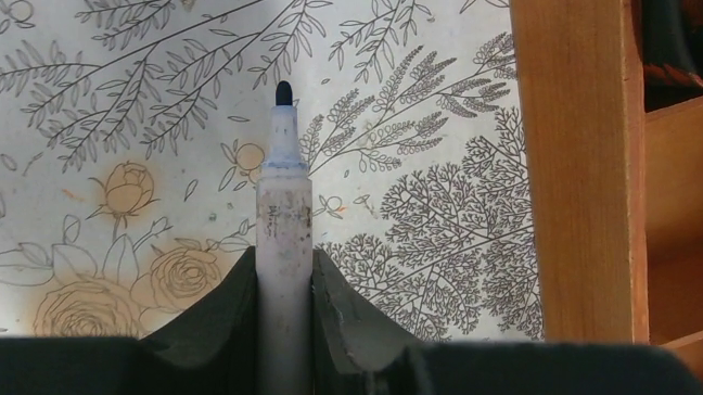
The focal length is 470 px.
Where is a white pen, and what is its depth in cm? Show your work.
Position in the image: (285, 187)
Edges: (256, 269), (311, 269)
Apparent size = 311 − 256 = 55 px
Real size ≈ 1.4 cm
Distance = focal length × real size ÷ apparent size = 470 × 1.4 ÷ 55 = 12.0 cm
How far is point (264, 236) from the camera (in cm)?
11.8
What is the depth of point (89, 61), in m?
0.152
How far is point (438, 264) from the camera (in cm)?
19.4
